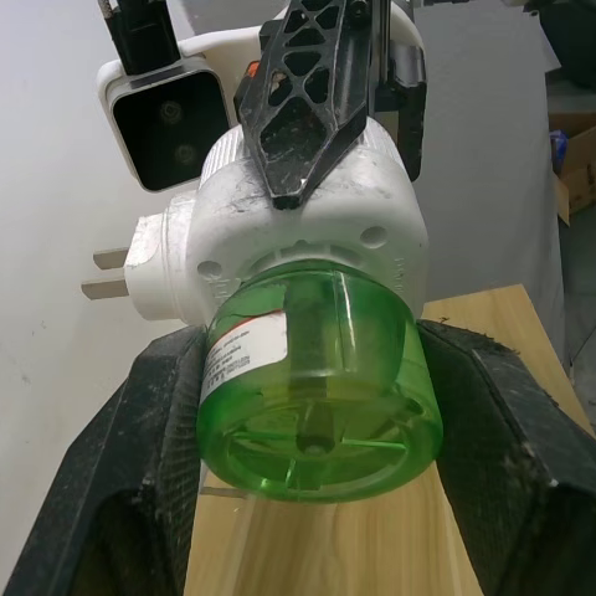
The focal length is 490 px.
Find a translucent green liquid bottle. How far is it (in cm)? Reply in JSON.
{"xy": [318, 412], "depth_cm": 7.4}
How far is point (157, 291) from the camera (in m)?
0.11
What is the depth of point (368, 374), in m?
0.07
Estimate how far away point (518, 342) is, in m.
0.42
